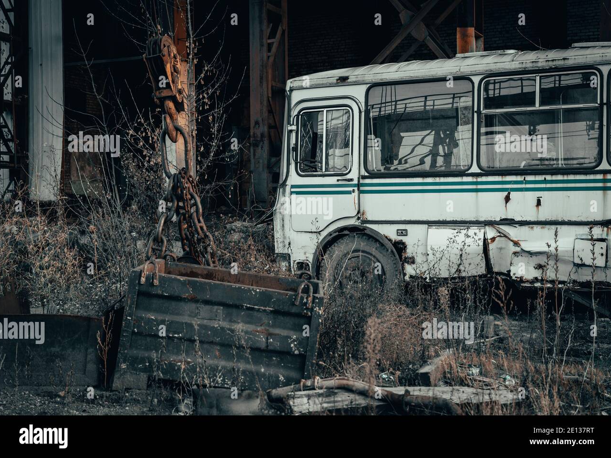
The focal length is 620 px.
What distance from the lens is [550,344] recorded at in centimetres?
634

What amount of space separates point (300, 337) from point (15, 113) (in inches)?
526

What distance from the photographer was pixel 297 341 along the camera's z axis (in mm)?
4590

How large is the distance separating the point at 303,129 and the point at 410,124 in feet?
4.98

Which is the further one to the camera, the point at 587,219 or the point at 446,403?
the point at 587,219

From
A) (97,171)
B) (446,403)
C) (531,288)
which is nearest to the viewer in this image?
(446,403)

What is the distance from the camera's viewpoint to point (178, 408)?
14.8ft

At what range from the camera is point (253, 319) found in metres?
4.64

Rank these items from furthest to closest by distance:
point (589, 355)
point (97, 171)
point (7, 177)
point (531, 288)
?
point (7, 177)
point (97, 171)
point (531, 288)
point (589, 355)

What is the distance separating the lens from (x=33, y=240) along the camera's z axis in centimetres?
914

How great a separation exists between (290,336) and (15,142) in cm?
1274

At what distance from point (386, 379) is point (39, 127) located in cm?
1269

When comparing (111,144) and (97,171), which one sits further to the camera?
(111,144)

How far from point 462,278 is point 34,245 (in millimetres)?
6213

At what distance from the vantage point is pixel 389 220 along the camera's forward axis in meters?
8.07

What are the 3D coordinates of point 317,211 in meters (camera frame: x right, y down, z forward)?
(0.16, -0.24, 8.46)

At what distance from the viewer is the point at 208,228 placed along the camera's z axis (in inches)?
413

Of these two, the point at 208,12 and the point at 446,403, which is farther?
the point at 208,12

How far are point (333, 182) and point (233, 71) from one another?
34.4 feet

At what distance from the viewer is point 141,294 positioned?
15.3 feet

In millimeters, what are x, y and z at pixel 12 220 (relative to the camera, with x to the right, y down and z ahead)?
(-4117, -118, 8664)

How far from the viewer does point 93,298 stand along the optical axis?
801 centimetres

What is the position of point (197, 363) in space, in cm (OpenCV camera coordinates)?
(-81, 101, 461)
